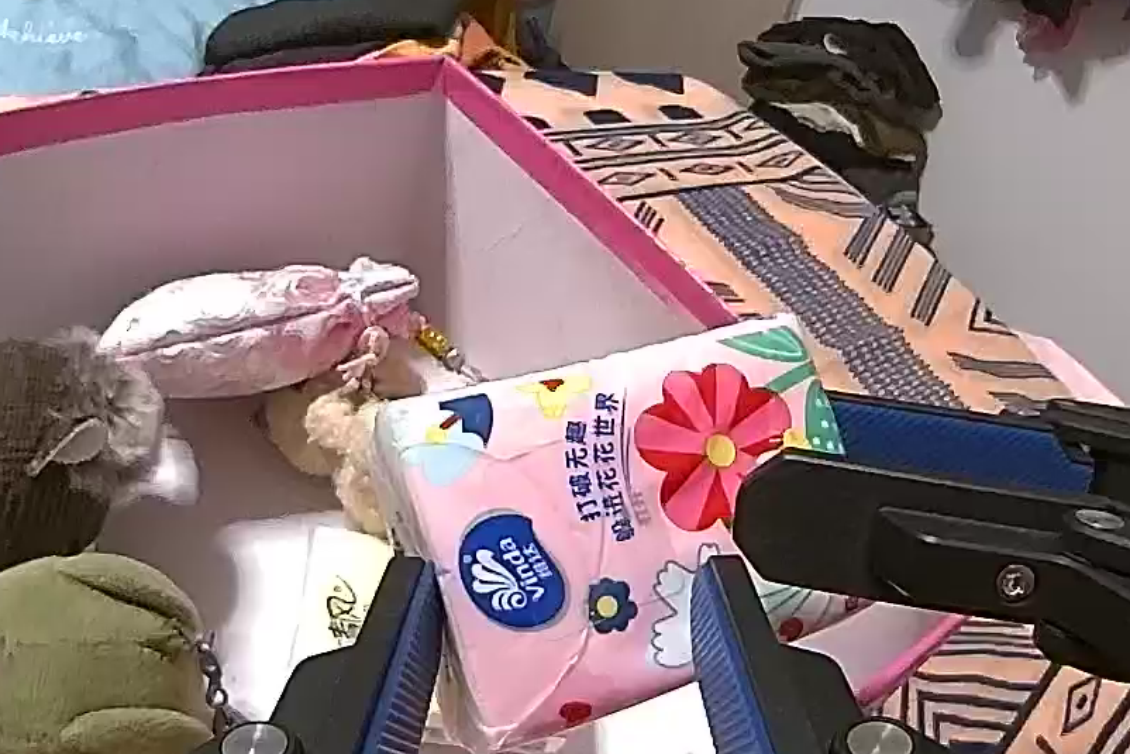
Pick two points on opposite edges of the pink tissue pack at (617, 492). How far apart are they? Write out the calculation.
Actual size ≈ 4.9 cm
Edges: (585, 362), (666, 691)
Size in the image = √((666 − 585)² + (691 − 362)²) = 339 px
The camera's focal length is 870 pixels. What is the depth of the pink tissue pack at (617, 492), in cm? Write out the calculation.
Depth = focal length × actual size ÷ size in the image = 870 × 4.9 ÷ 339 = 12.6 cm
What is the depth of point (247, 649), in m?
0.210
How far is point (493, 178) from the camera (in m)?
0.265
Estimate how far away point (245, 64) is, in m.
0.684
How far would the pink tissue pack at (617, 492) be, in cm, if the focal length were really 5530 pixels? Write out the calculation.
Depth = focal length × actual size ÷ size in the image = 5530 × 4.9 ÷ 339 = 79.9 cm
